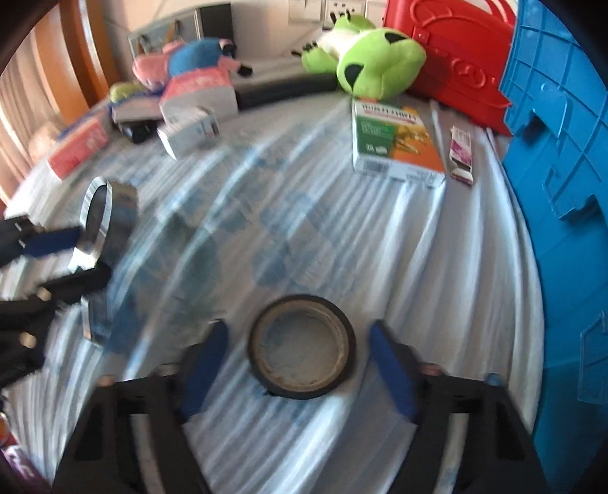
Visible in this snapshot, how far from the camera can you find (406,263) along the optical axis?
14.4 centimetres

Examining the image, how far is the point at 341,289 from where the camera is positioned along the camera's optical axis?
0.14 metres

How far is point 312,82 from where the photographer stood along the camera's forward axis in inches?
9.94

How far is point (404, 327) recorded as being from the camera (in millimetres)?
124

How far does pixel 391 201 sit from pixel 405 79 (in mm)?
200

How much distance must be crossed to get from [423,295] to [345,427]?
0.09 meters

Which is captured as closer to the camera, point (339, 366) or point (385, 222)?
point (339, 366)

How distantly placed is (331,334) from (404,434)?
7.6 centimetres

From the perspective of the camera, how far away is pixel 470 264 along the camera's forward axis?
141mm

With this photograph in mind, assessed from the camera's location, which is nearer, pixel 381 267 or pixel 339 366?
pixel 339 366

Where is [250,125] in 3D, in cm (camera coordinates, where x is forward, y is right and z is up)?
(22.9, -5.4, 15.0)

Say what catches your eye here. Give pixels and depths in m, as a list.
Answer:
- black tape roll (342, 323): 0.121 m

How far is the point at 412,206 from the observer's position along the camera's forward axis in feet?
0.55

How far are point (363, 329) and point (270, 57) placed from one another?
1.938 ft

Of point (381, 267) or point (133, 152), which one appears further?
point (133, 152)

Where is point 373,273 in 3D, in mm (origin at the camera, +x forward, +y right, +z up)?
(142, 47, -9)

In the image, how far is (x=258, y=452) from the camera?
0.308 ft

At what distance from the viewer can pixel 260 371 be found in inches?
4.24
